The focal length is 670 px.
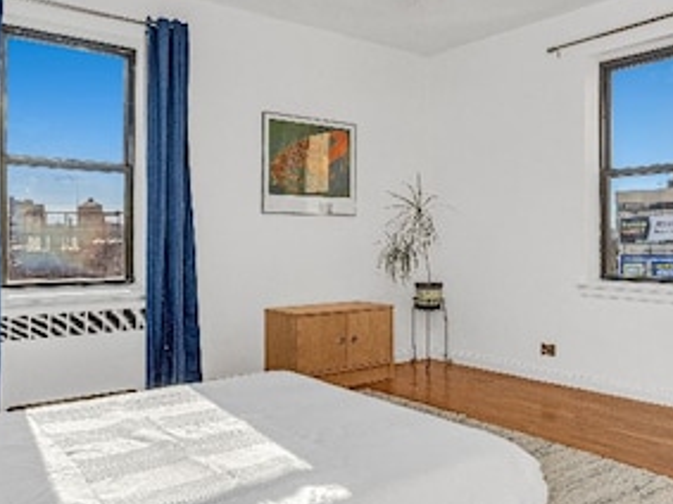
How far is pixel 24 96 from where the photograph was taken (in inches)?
162

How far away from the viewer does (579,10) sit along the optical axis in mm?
4733

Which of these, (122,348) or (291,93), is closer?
(122,348)

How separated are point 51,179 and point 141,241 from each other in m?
0.67

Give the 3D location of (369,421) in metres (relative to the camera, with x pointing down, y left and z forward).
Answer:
(0.61, -0.12, 2.41)

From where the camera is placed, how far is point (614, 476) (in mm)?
2981

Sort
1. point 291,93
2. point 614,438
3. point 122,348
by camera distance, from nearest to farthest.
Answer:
point 614,438 → point 122,348 → point 291,93

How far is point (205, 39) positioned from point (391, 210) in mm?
2109

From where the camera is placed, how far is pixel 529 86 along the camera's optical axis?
16.7ft

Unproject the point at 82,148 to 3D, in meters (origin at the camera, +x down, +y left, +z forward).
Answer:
(-0.67, 1.64, 4.32)

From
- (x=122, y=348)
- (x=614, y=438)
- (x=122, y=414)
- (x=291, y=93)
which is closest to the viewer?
(x=122, y=414)

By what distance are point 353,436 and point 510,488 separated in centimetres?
53

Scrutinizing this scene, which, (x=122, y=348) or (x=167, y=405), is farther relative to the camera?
(x=122, y=348)

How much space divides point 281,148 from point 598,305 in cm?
258

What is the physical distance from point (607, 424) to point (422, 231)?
8.14 ft

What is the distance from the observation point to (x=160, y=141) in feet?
14.2

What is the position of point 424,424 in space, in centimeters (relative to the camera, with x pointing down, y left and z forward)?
(61, -31, 238)

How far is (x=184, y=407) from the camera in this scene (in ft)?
8.59

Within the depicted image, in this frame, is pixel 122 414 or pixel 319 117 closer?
pixel 122 414

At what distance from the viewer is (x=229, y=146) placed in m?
4.82

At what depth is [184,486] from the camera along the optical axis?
185 centimetres

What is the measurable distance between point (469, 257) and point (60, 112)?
10.9 ft

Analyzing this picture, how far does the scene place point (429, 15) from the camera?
4879 millimetres
